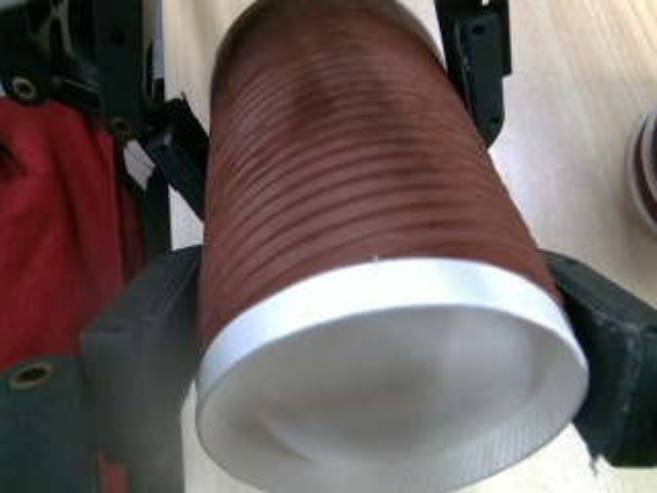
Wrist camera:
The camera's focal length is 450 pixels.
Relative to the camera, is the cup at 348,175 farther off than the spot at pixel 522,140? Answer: no
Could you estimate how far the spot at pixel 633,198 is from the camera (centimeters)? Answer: From where the picture was taken, the spot at pixel 633,198 is about 17.4 cm away.
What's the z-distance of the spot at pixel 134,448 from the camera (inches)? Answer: From the lens, the spot at pixel 134,448 is about 2.6 in away.
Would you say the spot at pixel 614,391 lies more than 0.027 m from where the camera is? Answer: yes
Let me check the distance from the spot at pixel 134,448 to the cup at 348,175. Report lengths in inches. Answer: Measured point to point, the spot at pixel 134,448 and the cup at 348,175 are 2.0 in apart.
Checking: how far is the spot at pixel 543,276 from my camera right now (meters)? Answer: The spot at pixel 543,276 is at a depth of 0.066 m.
